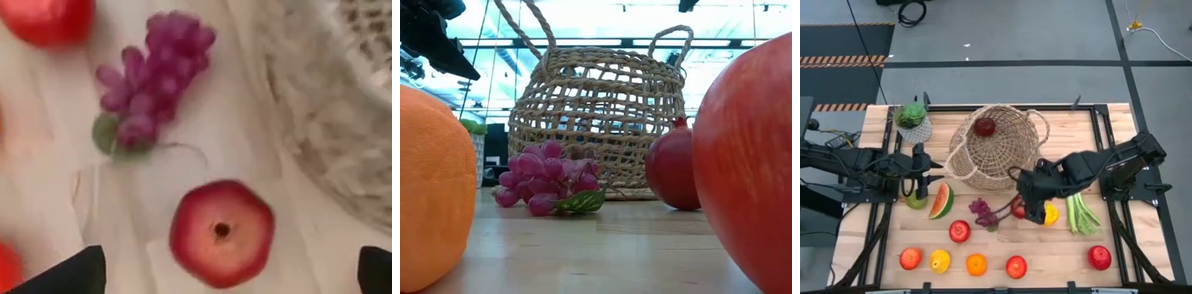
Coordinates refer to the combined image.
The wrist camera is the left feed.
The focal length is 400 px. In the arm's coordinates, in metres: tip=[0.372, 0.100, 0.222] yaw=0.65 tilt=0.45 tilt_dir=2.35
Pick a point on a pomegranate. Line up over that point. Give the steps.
Pomegranate: pixel (222, 232)
Where the gripper would land: (234, 240)
Offset right in the picture ≈ -0.008 m
Offset up in the picture ≈ 0.006 m
Picture right, in the arm's axes = (cos(yaw), sin(yaw)) = (cos(0.65), sin(0.65)) = (0.796, 0.605)
Picture up, in the arm's axes = (-sin(yaw), cos(yaw)) = (-0.605, 0.796)
Move = offset right * picture right + offset up * picture up = -0.008 * (0.796, 0.605) + 0.006 * (-0.605, 0.796) = (-0.010, 0.000) m
New position = tip + move = (0.372, 0.100) + (-0.010, 0.000) = (0.362, 0.100) m
Length of the move = sqrt((-0.010)^2 + 0.000^2) = 0.010 m
Lined up before moving (within 0.02 m)? 0.010 < 0.02, so yes
